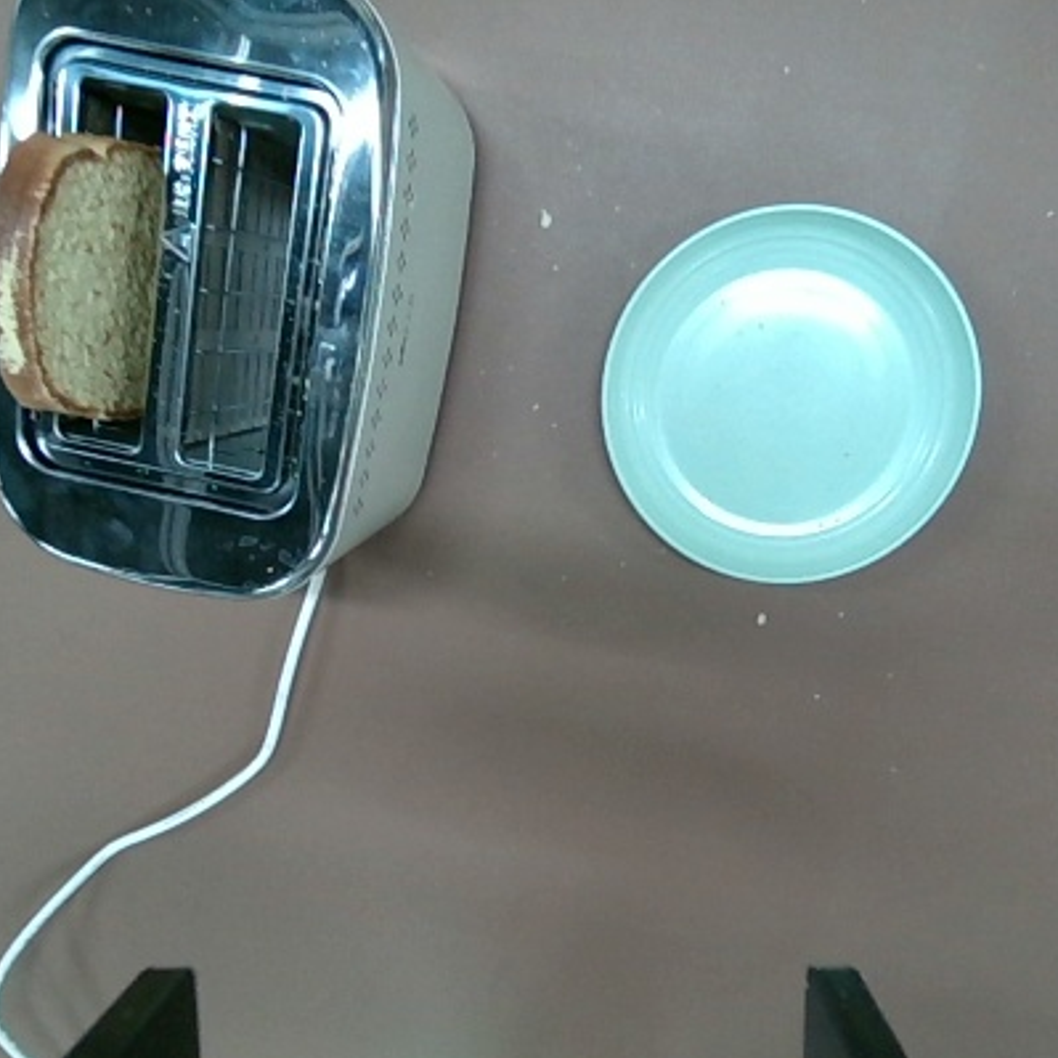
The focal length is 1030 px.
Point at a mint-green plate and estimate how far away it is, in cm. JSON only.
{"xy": [794, 361], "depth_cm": 55.5}
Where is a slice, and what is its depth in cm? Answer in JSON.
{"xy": [75, 216], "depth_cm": 36.9}
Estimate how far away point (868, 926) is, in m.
0.647
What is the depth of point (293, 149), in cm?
41.6
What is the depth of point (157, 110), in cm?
39.7
